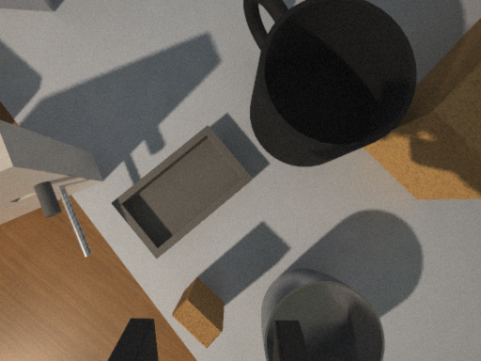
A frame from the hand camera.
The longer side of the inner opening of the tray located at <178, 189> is 8 centimeters.
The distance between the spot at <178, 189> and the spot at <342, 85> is 14 centimeters.
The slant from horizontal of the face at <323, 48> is 90 degrees.
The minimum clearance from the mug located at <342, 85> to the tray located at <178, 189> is 2 centimeters.
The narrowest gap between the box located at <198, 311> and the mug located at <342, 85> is 10 centimeters.
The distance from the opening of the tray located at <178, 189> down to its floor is 1 centimeter.
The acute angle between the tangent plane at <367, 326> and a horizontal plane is 88 degrees.
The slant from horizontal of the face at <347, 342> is 85 degrees.
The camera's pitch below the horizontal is 86 degrees.
